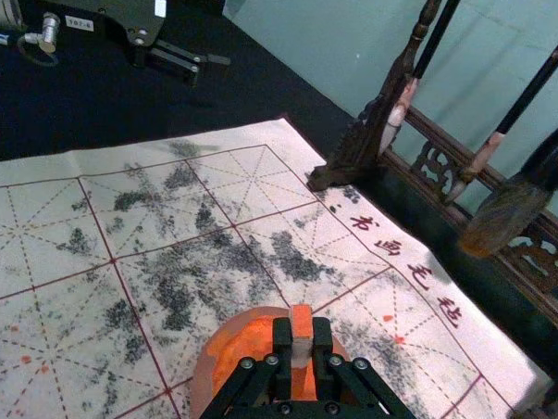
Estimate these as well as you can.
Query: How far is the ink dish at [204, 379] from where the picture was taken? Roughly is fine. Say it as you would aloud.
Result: twenty centimetres
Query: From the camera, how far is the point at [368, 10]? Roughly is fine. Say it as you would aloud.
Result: forty-seven centimetres
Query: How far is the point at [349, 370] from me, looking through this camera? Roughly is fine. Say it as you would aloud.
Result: thirteen centimetres
